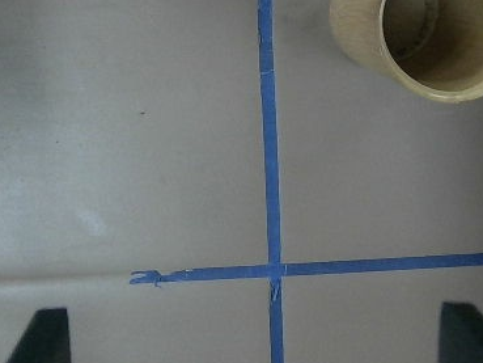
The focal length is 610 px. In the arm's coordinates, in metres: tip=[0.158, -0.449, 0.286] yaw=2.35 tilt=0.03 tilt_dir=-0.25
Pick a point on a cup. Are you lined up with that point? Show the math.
Cup: pixel (436, 15)
Going straight down, the gripper lands at: (234, 135)
Gap right in the image: about 0.140 m
Gap up in the image: about 0.086 m
Image right, in the arm's axes = (cos(yaw), sin(yaw)) = (cos(2.35), sin(2.35)) = (-0.703, 0.711)
Image up, in the arm's axes = (-sin(yaw), cos(yaw)) = (-0.711, -0.703)
Move = gap right * image right + gap up * image up = 0.140 * (-0.703, 0.711) + 0.086 * (-0.711, -0.703) = (-0.160, 0.039) m
Target = tip + move = (0.158, -0.449) + (-0.160, 0.039) = (-0.002, -0.410) m
Length of the move = sqrt((-0.160)^2 + 0.039^2) = 0.165 m
Lined up (within 0.02 m)? 0.165 >= 0.02, so no
